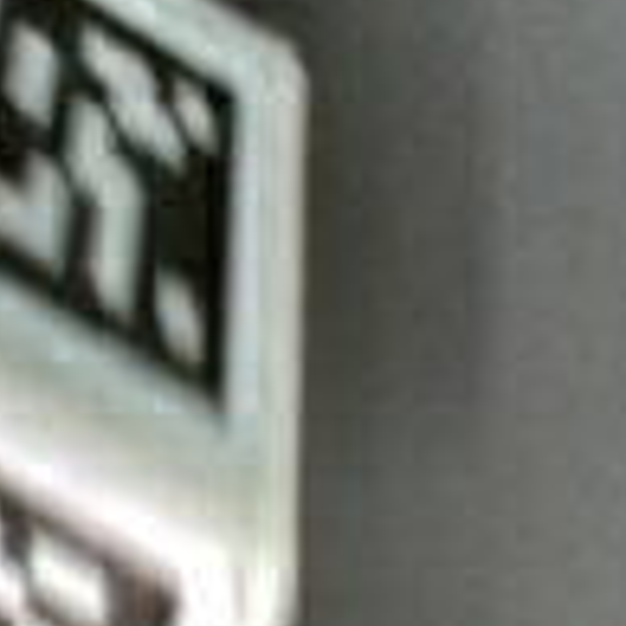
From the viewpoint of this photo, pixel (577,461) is 114 millimeters away.
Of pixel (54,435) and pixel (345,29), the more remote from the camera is pixel (345,29).
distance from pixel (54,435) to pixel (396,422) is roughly 49 millimeters
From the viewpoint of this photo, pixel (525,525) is 114 millimeters away.
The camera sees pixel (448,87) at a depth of 104 millimeters.
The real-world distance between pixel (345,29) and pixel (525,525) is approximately 37 millimeters.
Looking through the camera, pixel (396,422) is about 109 millimeters away.
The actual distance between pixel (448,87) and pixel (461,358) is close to 16 millimeters.
